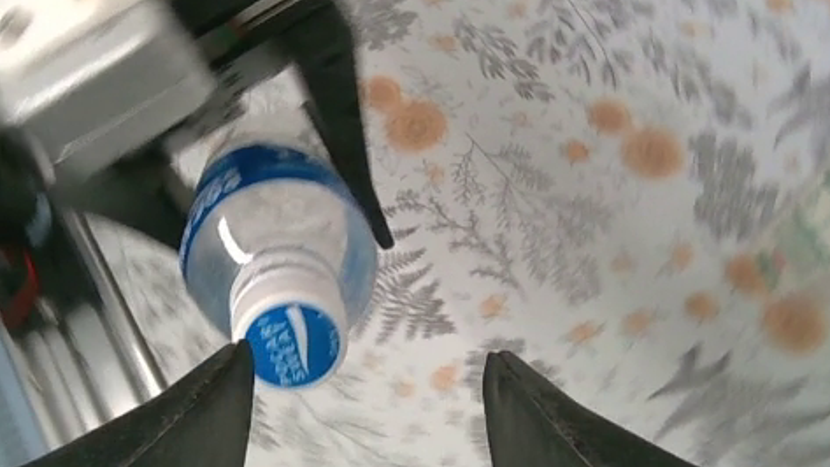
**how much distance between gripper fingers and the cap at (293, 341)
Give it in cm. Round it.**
3cm

